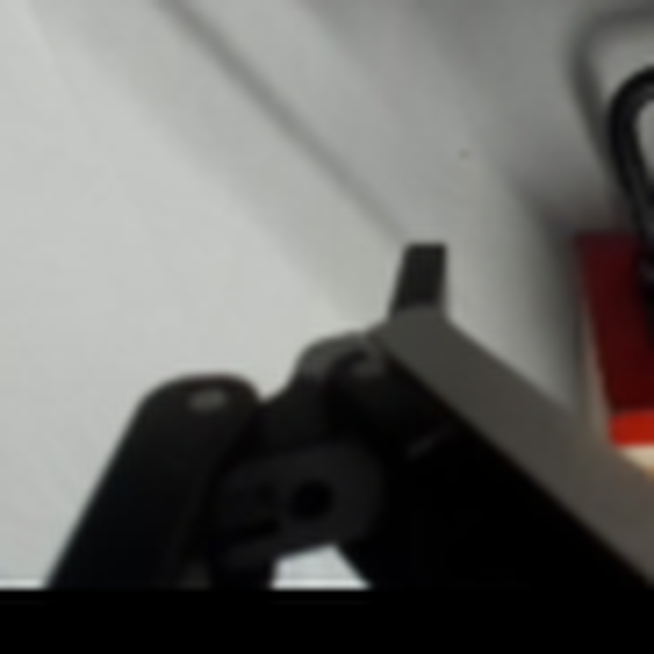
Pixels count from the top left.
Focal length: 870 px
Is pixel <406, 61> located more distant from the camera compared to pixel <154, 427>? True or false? True
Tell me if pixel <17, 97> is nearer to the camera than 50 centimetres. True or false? True
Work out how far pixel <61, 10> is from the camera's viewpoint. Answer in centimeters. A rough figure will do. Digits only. 24
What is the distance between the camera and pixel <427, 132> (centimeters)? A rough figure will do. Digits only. 25
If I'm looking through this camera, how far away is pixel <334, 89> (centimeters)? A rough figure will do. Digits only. 24
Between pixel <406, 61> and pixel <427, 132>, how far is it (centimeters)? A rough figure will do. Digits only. 2
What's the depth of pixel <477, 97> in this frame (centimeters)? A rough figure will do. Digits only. 24
